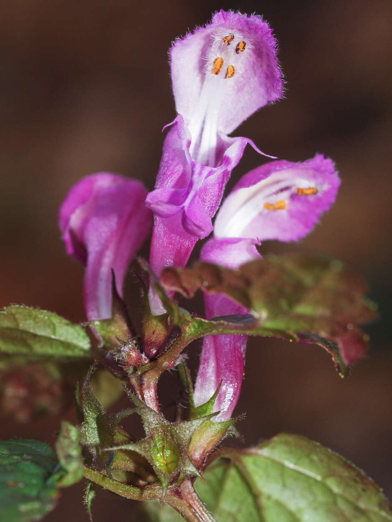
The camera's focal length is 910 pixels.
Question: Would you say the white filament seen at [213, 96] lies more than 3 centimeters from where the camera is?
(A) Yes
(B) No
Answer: A

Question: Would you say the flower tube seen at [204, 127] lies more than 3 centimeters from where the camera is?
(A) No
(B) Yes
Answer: B

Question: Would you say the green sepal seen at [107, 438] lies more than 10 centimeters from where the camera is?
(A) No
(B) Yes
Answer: A

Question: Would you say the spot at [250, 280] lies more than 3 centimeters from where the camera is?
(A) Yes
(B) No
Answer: A

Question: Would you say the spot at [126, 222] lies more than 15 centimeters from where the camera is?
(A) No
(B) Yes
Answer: A

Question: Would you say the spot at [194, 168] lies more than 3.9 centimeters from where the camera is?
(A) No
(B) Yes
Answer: B

